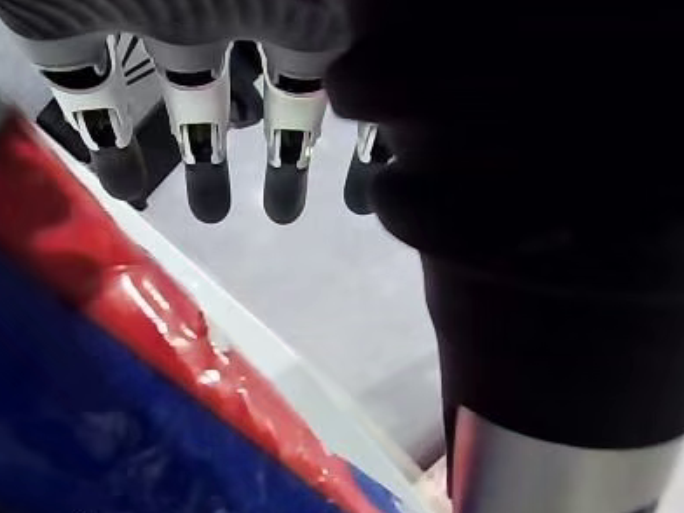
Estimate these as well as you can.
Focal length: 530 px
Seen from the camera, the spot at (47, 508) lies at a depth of 71 mm.
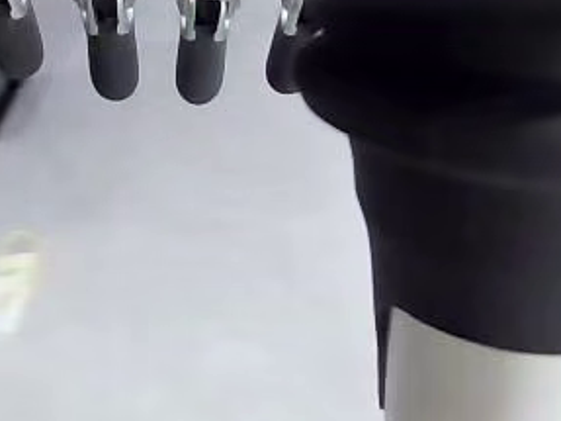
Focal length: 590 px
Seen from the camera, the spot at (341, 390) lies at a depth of 686 mm.
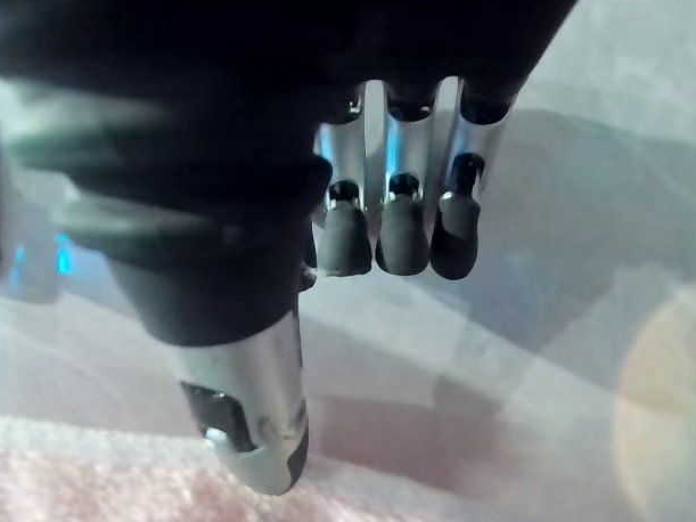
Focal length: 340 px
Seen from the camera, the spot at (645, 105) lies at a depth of 109 mm.
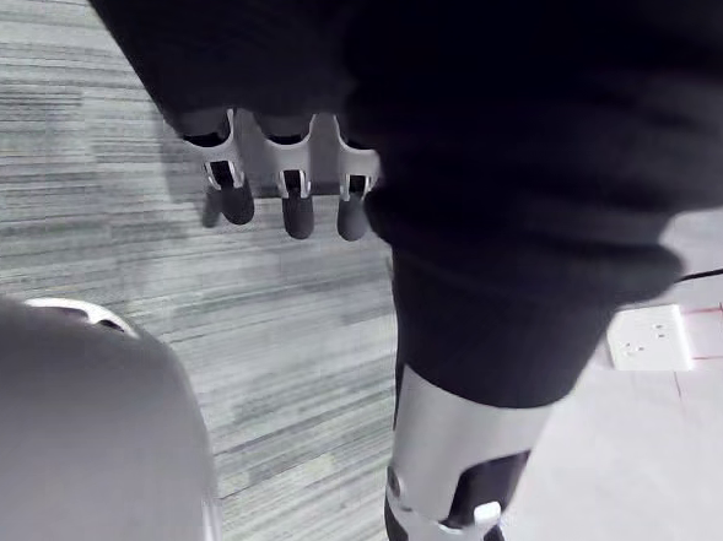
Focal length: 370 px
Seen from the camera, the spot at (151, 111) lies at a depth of 571 mm.
